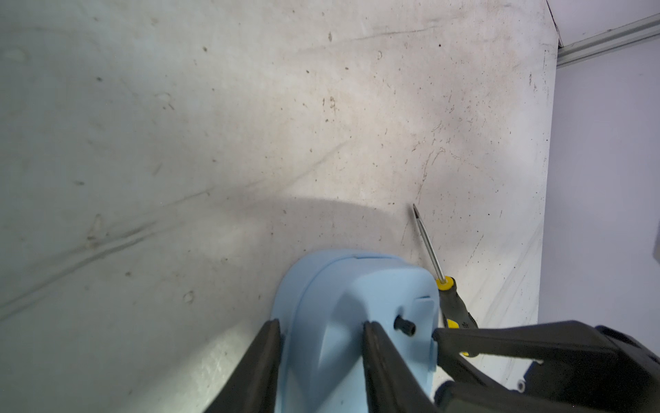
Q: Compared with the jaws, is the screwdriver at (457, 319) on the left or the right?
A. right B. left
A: A. right
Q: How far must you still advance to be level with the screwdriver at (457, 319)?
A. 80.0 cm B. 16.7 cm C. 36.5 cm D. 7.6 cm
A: D. 7.6 cm
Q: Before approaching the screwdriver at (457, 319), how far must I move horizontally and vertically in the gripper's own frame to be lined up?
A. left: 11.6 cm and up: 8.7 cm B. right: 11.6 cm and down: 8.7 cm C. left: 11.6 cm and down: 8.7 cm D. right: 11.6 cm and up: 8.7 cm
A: B. right: 11.6 cm and down: 8.7 cm
